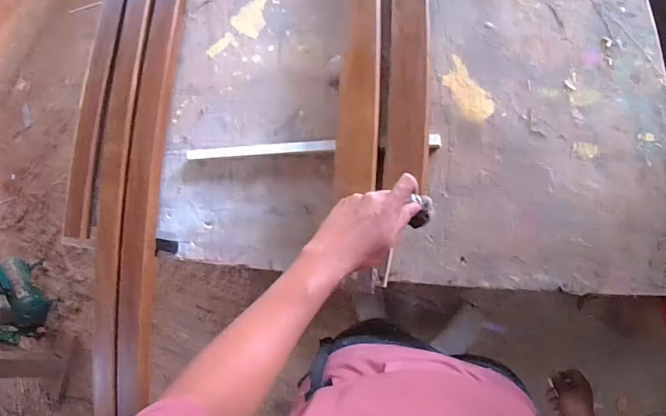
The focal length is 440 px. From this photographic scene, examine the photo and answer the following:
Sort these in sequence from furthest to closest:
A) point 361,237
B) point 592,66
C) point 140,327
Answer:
1. point 140,327
2. point 592,66
3. point 361,237

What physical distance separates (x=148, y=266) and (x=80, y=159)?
0.29 meters

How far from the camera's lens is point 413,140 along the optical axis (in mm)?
637

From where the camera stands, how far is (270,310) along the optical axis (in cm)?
45.4

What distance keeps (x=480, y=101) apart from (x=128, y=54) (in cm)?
68.0

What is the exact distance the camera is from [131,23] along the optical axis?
2.617 ft

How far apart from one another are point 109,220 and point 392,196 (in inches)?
21.58

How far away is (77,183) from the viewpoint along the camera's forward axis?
0.80 meters

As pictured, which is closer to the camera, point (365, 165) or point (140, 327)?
point (365, 165)

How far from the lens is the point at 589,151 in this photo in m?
0.60

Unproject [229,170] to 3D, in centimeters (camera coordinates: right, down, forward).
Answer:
(-18.1, -6.7, 75.6)

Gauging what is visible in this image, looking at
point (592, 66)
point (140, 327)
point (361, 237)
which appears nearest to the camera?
point (361, 237)

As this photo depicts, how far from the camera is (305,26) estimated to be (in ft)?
2.43

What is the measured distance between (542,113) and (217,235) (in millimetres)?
581

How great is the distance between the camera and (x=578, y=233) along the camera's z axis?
1.938 feet

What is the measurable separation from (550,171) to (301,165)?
1.331ft

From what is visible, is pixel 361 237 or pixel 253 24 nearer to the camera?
pixel 361 237

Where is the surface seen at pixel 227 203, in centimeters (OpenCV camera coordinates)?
(-18.2, -0.7, 74.5)

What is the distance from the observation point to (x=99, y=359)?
72.6 centimetres

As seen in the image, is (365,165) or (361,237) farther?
(365,165)

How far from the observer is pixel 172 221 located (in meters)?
0.77

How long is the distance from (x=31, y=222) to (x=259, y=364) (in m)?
2.04

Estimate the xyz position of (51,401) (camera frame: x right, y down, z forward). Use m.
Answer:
(-1.418, 1.013, 1.746)
